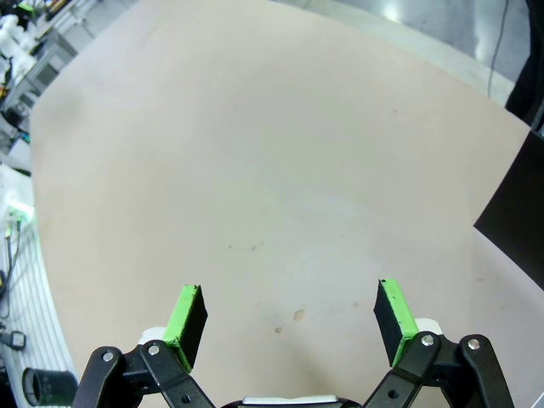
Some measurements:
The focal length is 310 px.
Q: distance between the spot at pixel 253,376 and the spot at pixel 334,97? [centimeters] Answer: 31.4 cm
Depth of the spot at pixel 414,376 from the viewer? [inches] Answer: 2.9 in
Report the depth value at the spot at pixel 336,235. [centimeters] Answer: 28.3 cm
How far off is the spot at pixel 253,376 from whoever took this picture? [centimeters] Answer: 25.4 cm
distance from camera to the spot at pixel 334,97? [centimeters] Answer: 34.7 cm
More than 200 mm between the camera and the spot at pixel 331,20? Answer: yes
